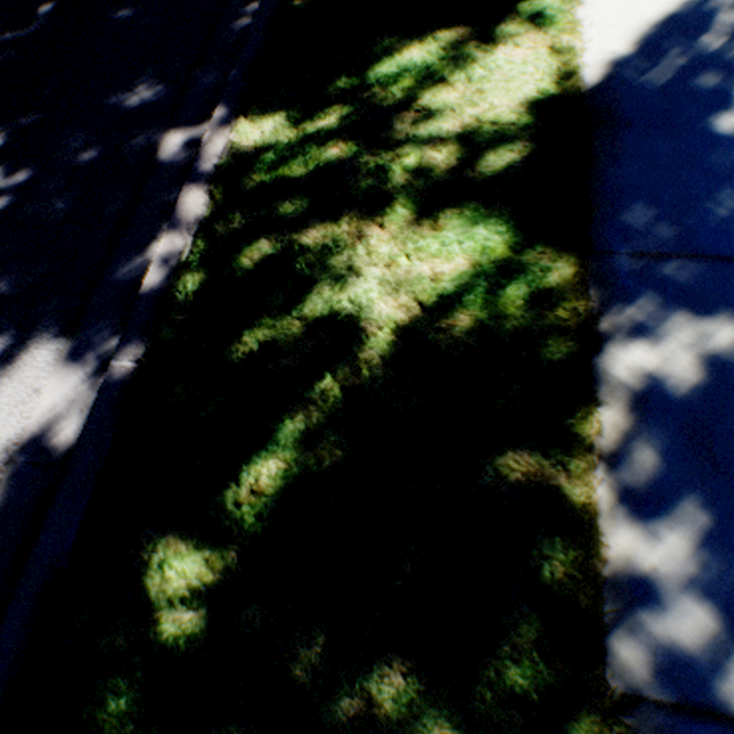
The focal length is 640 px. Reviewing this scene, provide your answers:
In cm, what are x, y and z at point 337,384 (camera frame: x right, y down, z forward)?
(-14, 6, 273)

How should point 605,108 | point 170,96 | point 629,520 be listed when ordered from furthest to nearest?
1. point 170,96
2. point 605,108
3. point 629,520

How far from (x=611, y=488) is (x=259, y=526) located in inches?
50.9

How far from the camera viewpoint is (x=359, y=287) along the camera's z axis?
2.98 m

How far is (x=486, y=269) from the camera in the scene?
9.78ft

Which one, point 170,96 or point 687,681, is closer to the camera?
point 687,681

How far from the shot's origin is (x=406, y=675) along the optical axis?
2190 mm

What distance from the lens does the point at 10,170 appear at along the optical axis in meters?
3.79

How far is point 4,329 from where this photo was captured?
3.16m

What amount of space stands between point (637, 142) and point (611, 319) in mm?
1105

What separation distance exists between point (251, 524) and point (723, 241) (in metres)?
2.36

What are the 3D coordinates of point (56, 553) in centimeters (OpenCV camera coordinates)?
(-124, 73, 244)

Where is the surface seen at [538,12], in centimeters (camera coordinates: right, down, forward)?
(103, -220, 392)

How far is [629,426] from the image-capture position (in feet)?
8.45

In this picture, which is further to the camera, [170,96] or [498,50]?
[170,96]

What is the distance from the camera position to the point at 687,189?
3133 millimetres

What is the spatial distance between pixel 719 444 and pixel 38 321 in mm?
3108

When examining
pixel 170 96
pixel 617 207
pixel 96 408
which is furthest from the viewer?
pixel 170 96

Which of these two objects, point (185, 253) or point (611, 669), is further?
point (185, 253)

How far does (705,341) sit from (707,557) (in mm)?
868

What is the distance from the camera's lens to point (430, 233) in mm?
3112

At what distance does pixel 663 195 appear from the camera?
10.3 feet

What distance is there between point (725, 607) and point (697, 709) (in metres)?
0.33
